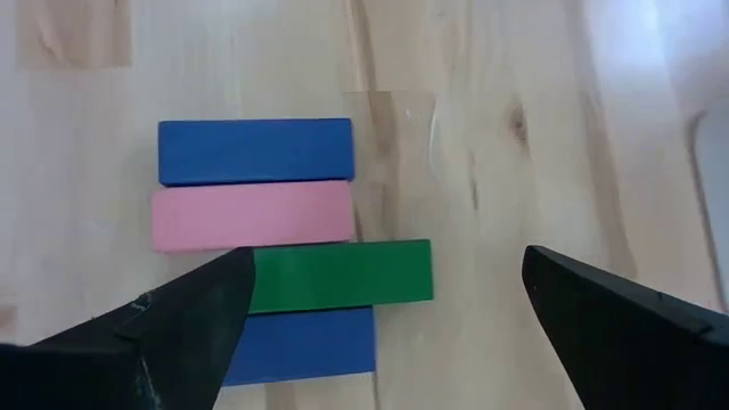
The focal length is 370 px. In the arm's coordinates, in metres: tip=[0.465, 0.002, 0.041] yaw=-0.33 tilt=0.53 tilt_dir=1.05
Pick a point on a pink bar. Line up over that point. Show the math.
Pink bar: pixel (226, 216)
Going straight down, the gripper lands at: (379, 264)
Gap right in the picture ~ -0.058 m
Gap up in the picture ~ 0.018 m
Picture right, in the arm's axes = (cos(yaw), sin(yaw)) = (cos(-0.33), sin(-0.33)) = (0.946, -0.324)
Picture up, in the arm's axes = (-sin(yaw), cos(yaw)) = (0.324, 0.946)
Move = gap right * picture right + gap up * picture up = -0.058 * (0.946, -0.324) + 0.018 * (0.324, 0.946) = (-0.049, 0.036) m
Target = tip + move = (0.465, 0.002) + (-0.049, 0.036) = (0.416, 0.038) m
Length of the move = sqrt((-0.049)**2 + 0.036**2) = 0.061 m
Lined up before the move (within 0.02 m)? 0.061 >= 0.02, so no
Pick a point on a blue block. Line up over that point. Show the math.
Blue block: pixel (236, 152)
Going straight down, the gripper lands at: (379, 264)
Gap right in the picture ~ -0.055 m
Gap up in the picture ~ 0.043 m
Picture right, in the arm's axes = (cos(yaw), sin(yaw)) = (cos(-0.33), sin(-0.33)) = (0.946, -0.324)
Picture up, in the arm's axes = (-sin(yaw), cos(yaw)) = (0.324, 0.946)
Move = gap right * picture right + gap up * picture up = -0.055 * (0.946, -0.324) + 0.043 * (0.324, 0.946) = (-0.038, 0.058) m
Target = tip + move = (0.465, 0.002) + (-0.038, 0.058) = (0.427, 0.060) m
Length of the move = sqrt((-0.038)**2 + 0.058**2) = 0.069 m
Lined up before the move (within 0.02 m)? 0.069 >= 0.02, so no
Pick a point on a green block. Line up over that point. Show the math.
Green block: pixel (335, 275)
Going straight down, the gripper lands at: (379, 264)
Gap right in the picture ~ -0.017 m
Gap up in the picture ~ -0.004 m
Picture right, in the arm's axes = (cos(yaw), sin(yaw)) = (cos(-0.33), sin(-0.33)) = (0.946, -0.324)
Picture up, in the arm's axes = (-sin(yaw), cos(yaw)) = (0.324, 0.946)
Move = gap right * picture right + gap up * picture up = -0.017 * (0.946, -0.324) + (-0.004) * (0.324, 0.946) = (-0.017, 0.002) m
Target = tip + move = (0.465, 0.002) + (-0.017, 0.002) = (0.448, 0.004) m
Length of the move = sqrt((-0.017)**2 + 0.002**2) = 0.017 m
Lined up before the move (within 0.02 m)? 0.017 < 0.02, so yes
